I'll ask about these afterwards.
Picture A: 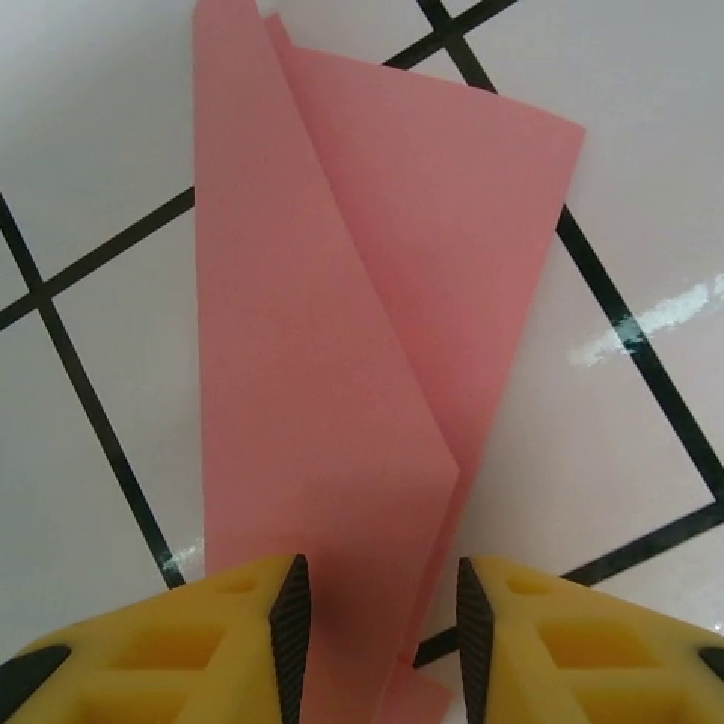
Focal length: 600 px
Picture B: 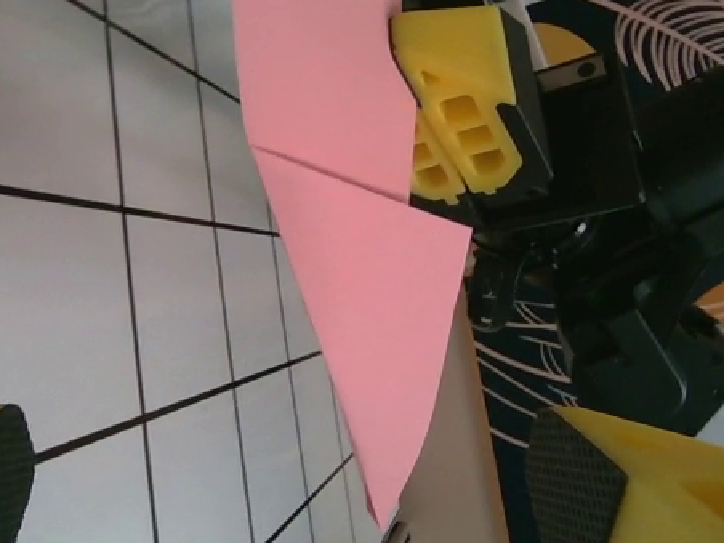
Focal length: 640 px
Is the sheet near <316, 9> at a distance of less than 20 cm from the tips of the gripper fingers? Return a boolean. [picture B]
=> true
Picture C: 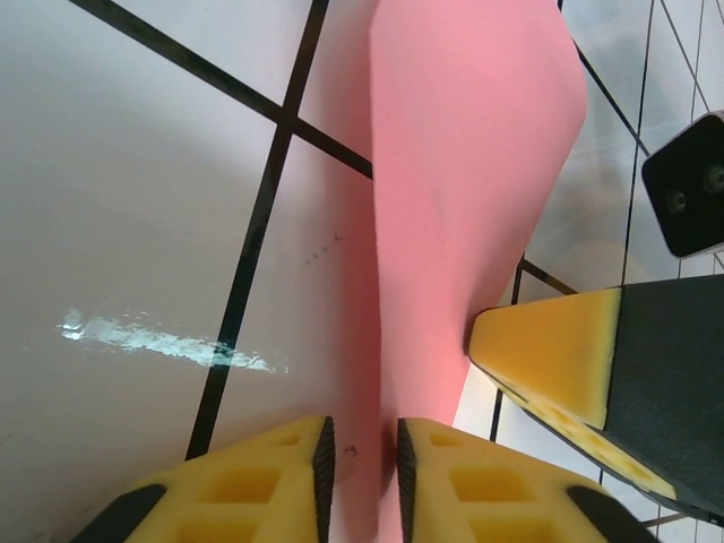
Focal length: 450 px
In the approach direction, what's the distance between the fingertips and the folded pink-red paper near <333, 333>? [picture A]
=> The gripper's remaining advance to be level with the folded pink-red paper near <333, 333> is 3.6 cm.
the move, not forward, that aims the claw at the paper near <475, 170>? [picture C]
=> In the plane at right angles to the fingers, the tool must move to align with the paper near <475, 170> by 3.4 cm to the right and 4.0 cm up.
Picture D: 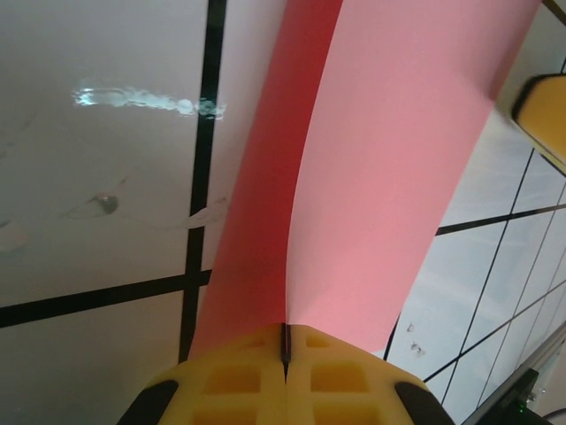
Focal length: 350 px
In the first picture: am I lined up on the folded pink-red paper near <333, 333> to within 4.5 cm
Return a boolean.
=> true
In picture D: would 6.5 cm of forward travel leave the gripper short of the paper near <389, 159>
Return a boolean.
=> false
